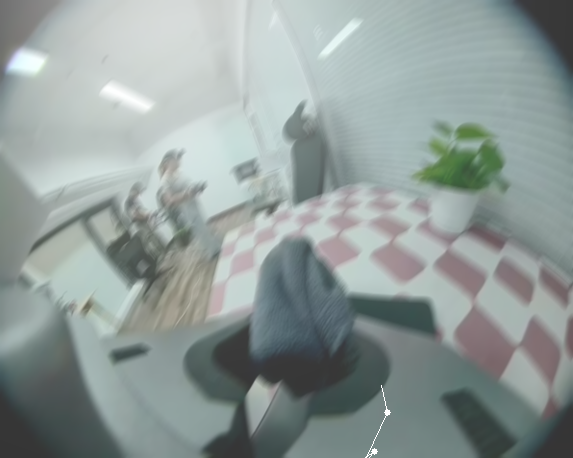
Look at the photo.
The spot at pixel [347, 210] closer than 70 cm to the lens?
Yes
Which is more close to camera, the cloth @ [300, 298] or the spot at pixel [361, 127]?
cloth @ [300, 298]
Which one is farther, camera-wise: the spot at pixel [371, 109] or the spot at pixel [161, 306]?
spot at pixel [161, 306]
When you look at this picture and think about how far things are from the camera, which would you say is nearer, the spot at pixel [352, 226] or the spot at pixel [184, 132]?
spot at pixel [352, 226]
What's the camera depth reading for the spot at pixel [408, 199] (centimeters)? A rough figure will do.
35
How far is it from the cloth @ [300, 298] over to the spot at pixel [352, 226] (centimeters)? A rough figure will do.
31
